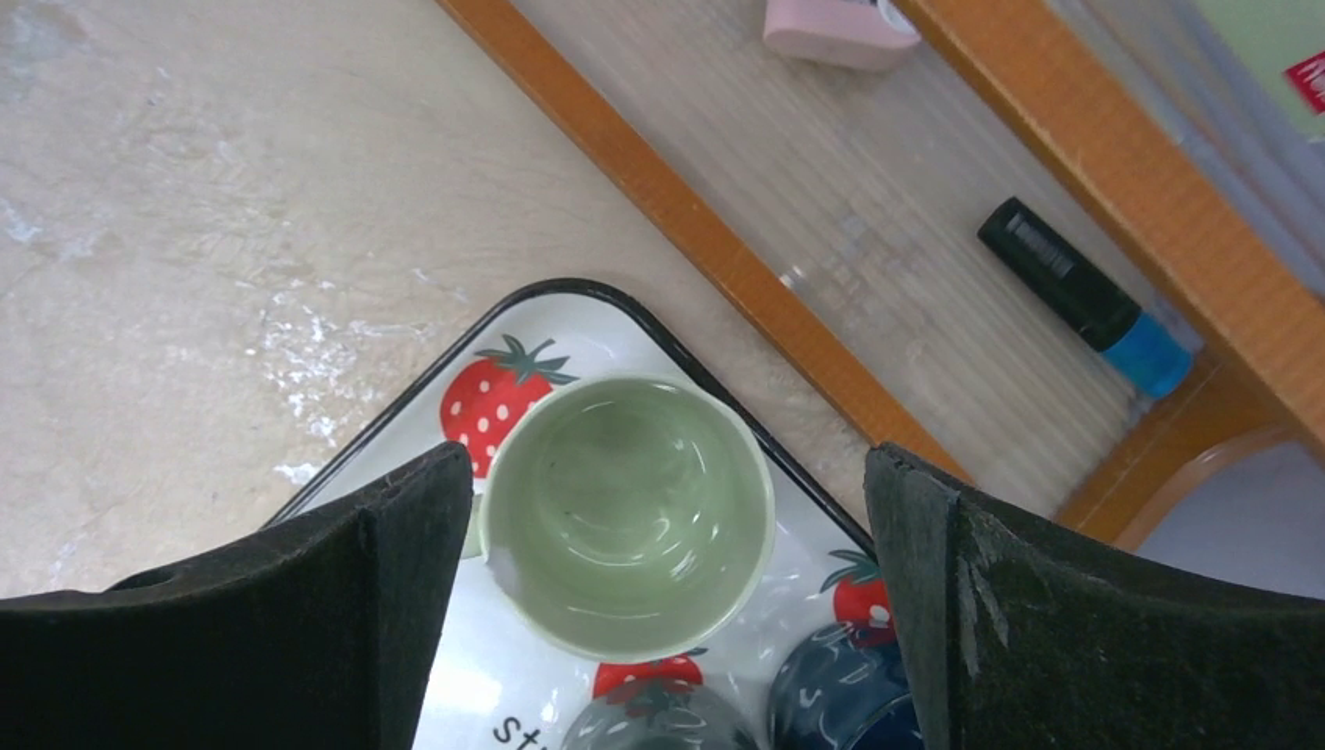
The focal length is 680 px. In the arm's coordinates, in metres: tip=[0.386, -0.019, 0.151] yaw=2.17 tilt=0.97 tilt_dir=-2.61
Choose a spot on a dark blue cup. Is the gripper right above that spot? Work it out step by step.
Dark blue cup: at (839, 696)
Spot straight below the gripper: (642, 446)
Offset right in the picture ≈ 0.066 m
Offset up in the picture ≈ -0.085 m
Picture right, in the arm's axes = (cos(yaw), sin(yaw)) = (cos(2.17), sin(2.17)) = (-0.564, 0.826)
Picture up, in the arm's axes = (-sin(yaw), cos(yaw)) = (-0.826, -0.564)
Move = offset right × picture right + offset up × picture up = 0.066 × (-0.564, 0.826) + (-0.085) × (-0.826, -0.564) = (0.033, 0.102) m
Target = tip + move = (0.386, -0.019) + (0.033, 0.102) = (0.419, 0.083) m
Length of the move = √(0.033² + 0.102²) = 0.107 m
Lined up (within 0.02 m)? 0.107 ≥ 0.02, so no
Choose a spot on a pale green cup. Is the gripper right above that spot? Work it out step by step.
Pale green cup: at (627, 500)
Spot straight below the gripper: (642, 446)
Offset right in the picture ≈ -0.007 m
Offset up in the picture ≈ -0.022 m
Picture right, in the arm's axes = (cos(yaw), sin(yaw)) = (cos(2.17), sin(2.17)) = (-0.564, 0.826)
Picture up, in the arm's axes = (-sin(yaw), cos(yaw)) = (-0.826, -0.564)
Move = offset right × picture right + offset up × picture up = -0.007 × (-0.564, 0.826) + (-0.022) × (-0.826, -0.564) = (0.022, 0.007) m
Target = tip + move = (0.386, -0.019) + (0.022, 0.007) = (0.408, -0.012) m
Length of the move = √(0.022² + 0.007²) = 0.023 m
Lined up (within 0.02 m)? 0.023 ≥ 0.02, so no
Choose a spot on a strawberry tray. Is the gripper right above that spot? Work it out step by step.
Strawberry tray: at (567, 332)
Spot straight below the gripper: (642, 446)
Offset right in the picture ≈ -0.031 m
Offset up in the picture ≈ 0.048 m
Picture right, in the arm's axes = (cos(yaw), sin(yaw)) = (cos(2.17), sin(2.17)) = (-0.564, 0.826)
Picture up, in the arm's axes = (-sin(yaw), cos(yaw)) = (-0.826, -0.564)
Move = offset right × picture right + offset up × picture up = -0.031 × (-0.564, 0.826) + 0.048 × (-0.826, -0.564) = (-0.022, -0.053) m
Target = tip + move = (0.386, -0.019) + (-0.022, -0.053) = (0.364, -0.072) m
Length of the move = √((-0.022)² + (-0.053)²) = 0.057 m
Lined up (within 0.02 m)? 0.057 ≥ 0.02, so no
